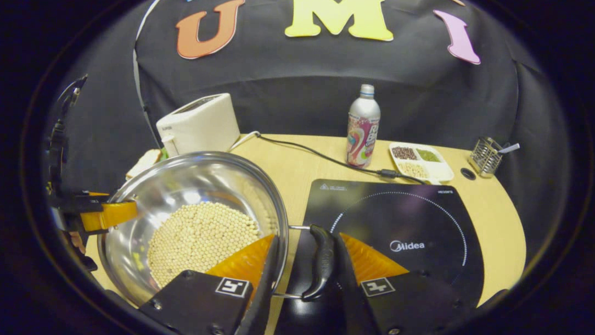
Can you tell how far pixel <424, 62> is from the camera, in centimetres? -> 35.8cm
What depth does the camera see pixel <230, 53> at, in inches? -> 16.6in
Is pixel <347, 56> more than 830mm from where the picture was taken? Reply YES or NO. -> NO
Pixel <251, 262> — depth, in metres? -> 0.091m
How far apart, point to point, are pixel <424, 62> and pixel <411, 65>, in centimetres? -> 5.7cm
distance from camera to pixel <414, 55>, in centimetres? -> 35.5cm
